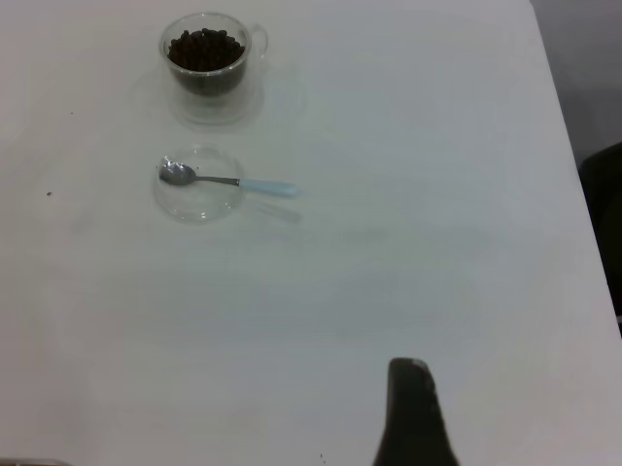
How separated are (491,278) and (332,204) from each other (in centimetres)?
15.7

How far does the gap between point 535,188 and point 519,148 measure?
51 mm

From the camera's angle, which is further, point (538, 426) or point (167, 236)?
point (167, 236)

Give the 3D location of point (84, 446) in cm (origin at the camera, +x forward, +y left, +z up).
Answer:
(43.8, 16.3, -15.3)

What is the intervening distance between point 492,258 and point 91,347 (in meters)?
0.349

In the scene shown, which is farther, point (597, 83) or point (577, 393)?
point (597, 83)

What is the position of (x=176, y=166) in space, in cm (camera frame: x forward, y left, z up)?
(57.3, 12.5, 7.0)

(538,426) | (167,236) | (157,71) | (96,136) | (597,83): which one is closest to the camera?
(538,426)

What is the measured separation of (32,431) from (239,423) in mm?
153

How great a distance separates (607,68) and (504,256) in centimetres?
47.8

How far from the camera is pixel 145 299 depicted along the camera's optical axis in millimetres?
501

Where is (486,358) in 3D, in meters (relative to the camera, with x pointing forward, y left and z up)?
(0.481, -0.146, -0.098)

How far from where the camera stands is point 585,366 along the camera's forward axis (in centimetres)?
48.0

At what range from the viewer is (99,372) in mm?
467

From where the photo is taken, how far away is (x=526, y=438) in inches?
17.68

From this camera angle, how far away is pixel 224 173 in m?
0.573

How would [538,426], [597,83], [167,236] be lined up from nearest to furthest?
[538,426] < [167,236] < [597,83]

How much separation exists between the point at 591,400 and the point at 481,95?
1.077 feet

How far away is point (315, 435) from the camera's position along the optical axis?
0.446 metres

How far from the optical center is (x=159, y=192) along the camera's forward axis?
558mm

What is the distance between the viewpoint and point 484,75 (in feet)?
2.133

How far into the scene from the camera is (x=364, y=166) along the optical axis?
58.1cm

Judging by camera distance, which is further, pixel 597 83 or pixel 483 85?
pixel 597 83
